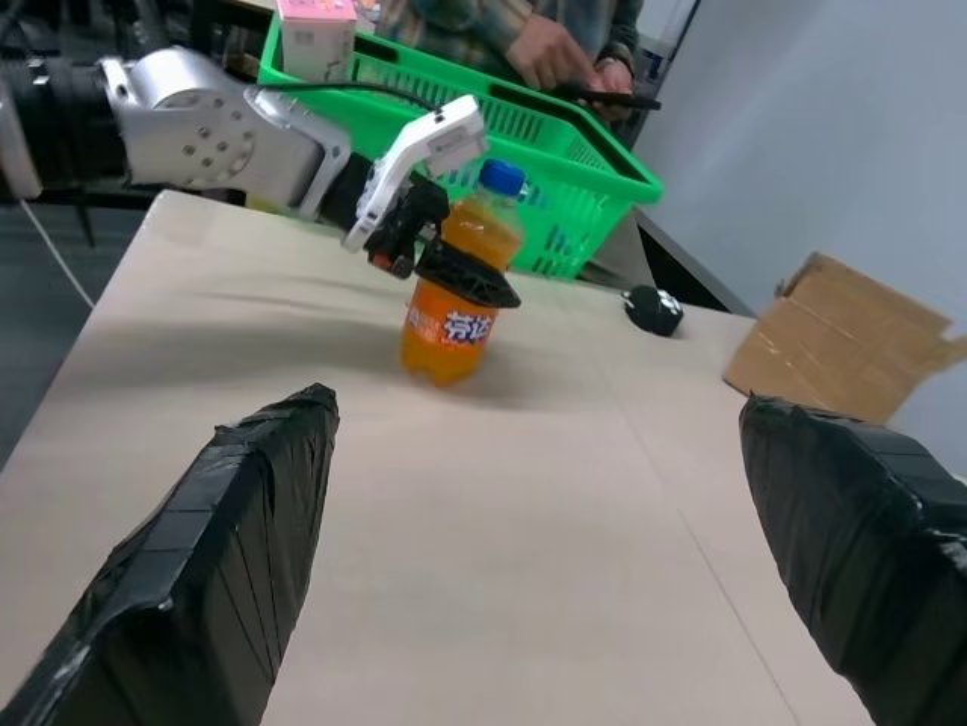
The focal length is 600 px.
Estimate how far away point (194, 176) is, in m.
0.327
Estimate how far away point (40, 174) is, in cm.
28.8
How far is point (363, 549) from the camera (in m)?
0.294
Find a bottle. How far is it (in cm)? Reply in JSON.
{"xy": [452, 310], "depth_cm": 40.6}
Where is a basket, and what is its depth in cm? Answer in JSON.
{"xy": [606, 153], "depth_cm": 68.8}
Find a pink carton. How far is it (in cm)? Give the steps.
Location: (316, 26)
Opposite edges: (281, 42), (354, 42)
Size in pixels = 354 - 281 = 73 px
Real size ≈ 6.0 cm
Depth = focal length * real size / size in pixels = 600 * 6.0 / 73 = 49.3 cm
